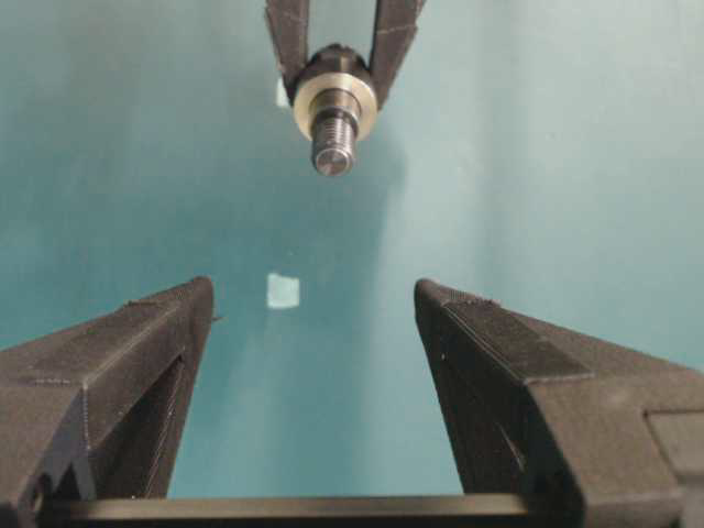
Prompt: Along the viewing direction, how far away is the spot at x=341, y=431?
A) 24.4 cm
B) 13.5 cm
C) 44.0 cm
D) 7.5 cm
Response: A) 24.4 cm

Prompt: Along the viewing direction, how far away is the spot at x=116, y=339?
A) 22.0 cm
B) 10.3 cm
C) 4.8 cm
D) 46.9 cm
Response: B) 10.3 cm

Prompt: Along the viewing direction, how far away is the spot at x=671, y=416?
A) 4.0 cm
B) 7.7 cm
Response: B) 7.7 cm

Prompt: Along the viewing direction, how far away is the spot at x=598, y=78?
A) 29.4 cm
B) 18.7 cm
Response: A) 29.4 cm

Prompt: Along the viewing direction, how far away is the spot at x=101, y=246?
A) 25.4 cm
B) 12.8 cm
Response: A) 25.4 cm

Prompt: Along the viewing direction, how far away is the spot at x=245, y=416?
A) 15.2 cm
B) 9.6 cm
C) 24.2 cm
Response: C) 24.2 cm

